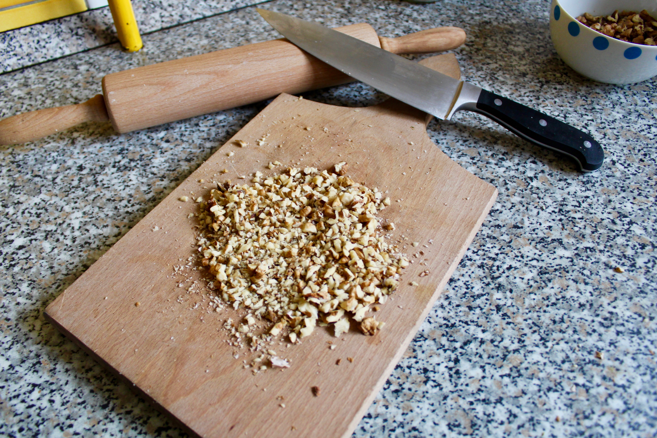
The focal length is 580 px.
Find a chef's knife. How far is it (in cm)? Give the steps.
Location: (434, 87)
Edge pixels: (260, 14), (602, 155)
Size in pixels = √((602 - 260)² + (155 - 14)²) = 370 px
Physical size ≈ 30.9 cm
Depth = focal length × physical size / size in pixels = 580 × 30.9 / 370 = 48.4 cm
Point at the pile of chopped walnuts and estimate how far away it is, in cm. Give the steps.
Location: (300, 251)
Edge pixels: (202, 227), (401, 272)
Size in pixels = √((401 - 202)² + (272 - 227)²) = 204 px
Physical size ≈ 14.0 cm
Depth = focal length × physical size / size in pixels = 580 × 14.0 / 204 = 39.8 cm
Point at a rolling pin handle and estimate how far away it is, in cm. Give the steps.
Location: (425, 40)
Edge pixels: (381, 46), (464, 36)
Size in pixels = √((464 - 381)² + (46 - 36)²) = 84 px
Physical size ≈ 8.0 cm
Depth = focal length × physical size / size in pixels = 580 × 8.0 / 84 = 55.2 cm
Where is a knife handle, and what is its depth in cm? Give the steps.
Location: (540, 129)
Edge pixels: (464, 83), (603, 159)
Size in pixels = √((603 - 464)² + (159 - 83)²) = 158 px
Physical size ≈ 12.8 cm
Depth = focal length × physical size / size in pixels = 580 × 12.8 / 158 = 47.0 cm
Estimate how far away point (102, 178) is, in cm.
47.0
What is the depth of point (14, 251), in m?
0.42
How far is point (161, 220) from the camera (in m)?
0.42
